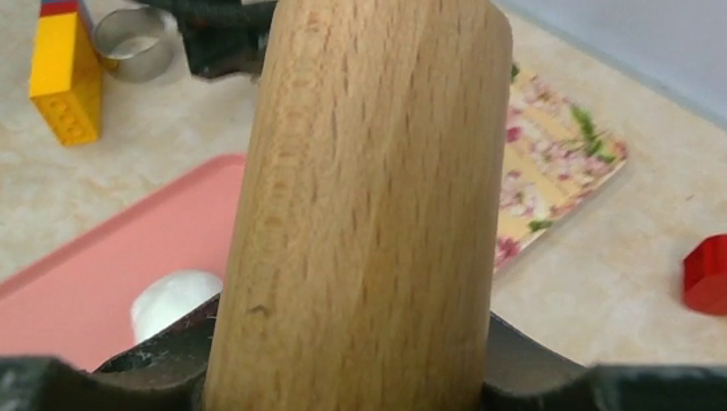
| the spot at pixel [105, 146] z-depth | 49cm |
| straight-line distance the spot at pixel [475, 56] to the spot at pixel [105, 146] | 49cm |
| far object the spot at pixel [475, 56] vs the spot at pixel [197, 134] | The spot at pixel [197, 134] |
